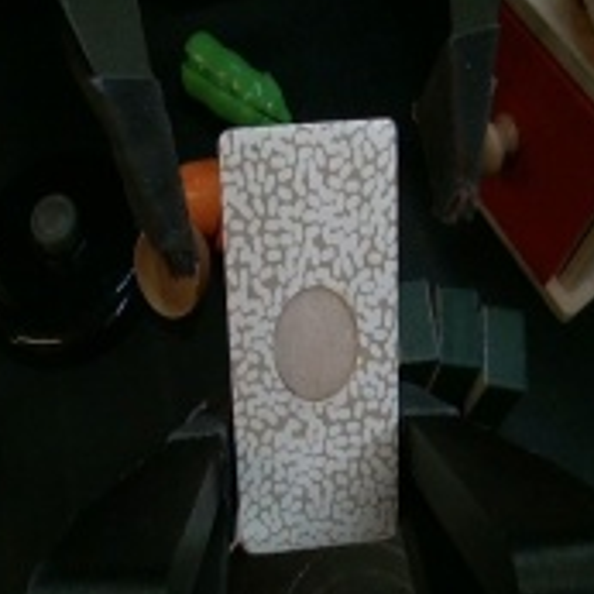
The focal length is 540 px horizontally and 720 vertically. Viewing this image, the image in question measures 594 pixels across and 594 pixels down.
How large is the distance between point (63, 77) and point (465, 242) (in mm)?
320

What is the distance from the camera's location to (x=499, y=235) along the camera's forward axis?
0.382 m

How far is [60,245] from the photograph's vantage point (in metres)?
0.324

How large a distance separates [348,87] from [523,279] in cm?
16.7

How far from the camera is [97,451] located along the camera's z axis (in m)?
0.305

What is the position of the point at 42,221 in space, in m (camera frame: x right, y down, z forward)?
(-0.155, -0.034, 0.325)

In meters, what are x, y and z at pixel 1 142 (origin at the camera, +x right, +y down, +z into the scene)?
(-0.219, -0.086, 0.396)

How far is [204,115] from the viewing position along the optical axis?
408 millimetres

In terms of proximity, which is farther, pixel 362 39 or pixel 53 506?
pixel 362 39

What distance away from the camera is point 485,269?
0.376 m

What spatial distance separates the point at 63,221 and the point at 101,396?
8.3 centimetres

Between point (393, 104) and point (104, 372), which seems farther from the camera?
point (393, 104)

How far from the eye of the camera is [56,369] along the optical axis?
0.325 m

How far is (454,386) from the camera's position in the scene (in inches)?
12.01

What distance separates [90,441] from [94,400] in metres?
0.020

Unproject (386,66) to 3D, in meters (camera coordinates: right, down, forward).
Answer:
(0.069, -0.134, 0.431)

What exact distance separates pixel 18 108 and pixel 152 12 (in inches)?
4.76

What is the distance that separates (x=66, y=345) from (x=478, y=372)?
0.786ft

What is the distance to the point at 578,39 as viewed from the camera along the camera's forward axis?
281 mm

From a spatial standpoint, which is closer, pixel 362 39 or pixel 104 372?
pixel 104 372

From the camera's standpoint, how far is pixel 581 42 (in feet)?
0.920
